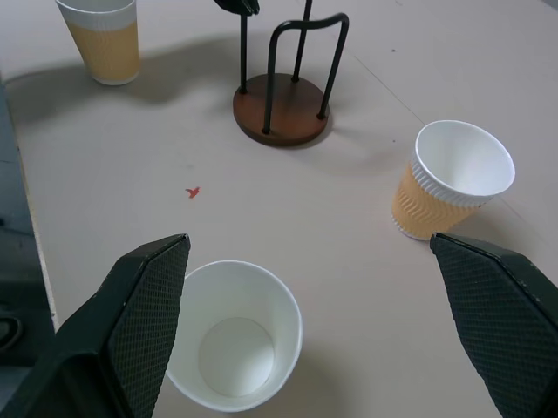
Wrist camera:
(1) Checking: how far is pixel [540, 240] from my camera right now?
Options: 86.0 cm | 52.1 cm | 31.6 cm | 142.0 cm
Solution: 31.6 cm
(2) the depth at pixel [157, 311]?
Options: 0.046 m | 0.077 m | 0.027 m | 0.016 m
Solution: 0.077 m
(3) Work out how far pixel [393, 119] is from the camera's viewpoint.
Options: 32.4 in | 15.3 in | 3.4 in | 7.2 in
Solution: 15.3 in
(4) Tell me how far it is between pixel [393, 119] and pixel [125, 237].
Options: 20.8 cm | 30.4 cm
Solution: 30.4 cm
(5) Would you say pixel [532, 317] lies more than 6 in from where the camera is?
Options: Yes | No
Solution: No
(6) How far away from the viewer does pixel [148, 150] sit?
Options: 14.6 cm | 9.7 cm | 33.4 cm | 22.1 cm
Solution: 33.4 cm
